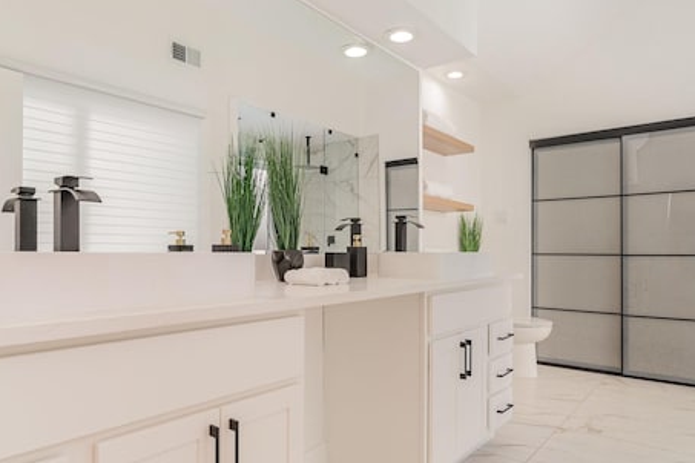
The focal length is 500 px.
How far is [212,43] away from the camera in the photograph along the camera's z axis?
154cm

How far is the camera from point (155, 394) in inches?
37.6

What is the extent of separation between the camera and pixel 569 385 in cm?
357

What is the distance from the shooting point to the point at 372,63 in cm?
233

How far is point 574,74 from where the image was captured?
4.06 m

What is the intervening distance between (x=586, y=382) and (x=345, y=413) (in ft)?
7.63

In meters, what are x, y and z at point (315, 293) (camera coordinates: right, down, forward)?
(-0.09, 0.18, 1.41)

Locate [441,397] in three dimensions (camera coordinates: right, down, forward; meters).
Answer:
(0.37, 0.66, 1.95)

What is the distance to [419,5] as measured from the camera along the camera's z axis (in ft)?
6.90

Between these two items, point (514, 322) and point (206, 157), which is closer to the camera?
point (206, 157)

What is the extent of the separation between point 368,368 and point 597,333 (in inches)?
104

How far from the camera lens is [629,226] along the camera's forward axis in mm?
3771

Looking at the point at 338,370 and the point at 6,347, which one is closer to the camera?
the point at 6,347

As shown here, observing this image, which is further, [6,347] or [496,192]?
[496,192]

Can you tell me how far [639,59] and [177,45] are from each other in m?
3.68

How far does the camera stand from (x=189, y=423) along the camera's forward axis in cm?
101

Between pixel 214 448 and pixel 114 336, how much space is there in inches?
13.3

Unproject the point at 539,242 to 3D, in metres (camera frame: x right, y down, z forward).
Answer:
(1.64, 0.10, 4.23)

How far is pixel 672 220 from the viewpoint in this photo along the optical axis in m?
3.59

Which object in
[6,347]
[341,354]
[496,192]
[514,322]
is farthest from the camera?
[496,192]

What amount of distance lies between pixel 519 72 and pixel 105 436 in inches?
151

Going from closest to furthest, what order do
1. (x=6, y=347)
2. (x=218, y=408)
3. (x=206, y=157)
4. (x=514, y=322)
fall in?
(x=6, y=347) < (x=218, y=408) < (x=206, y=157) < (x=514, y=322)

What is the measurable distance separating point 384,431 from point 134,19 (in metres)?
1.69
